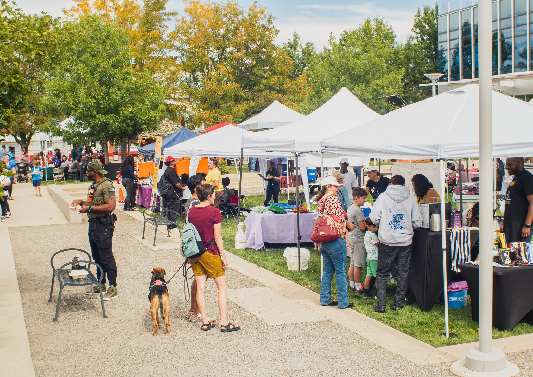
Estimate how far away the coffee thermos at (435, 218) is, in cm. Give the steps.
Edge pixels: (435, 209), (435, 231)
True span parallel to the image plane ~ 27.7 cm
Span in the image = 231 - 209 = 22 px
Focal length ~ 490 px
Depth = focal length * true span / span in the image = 490 * 27.7 / 22 = 617.0 cm
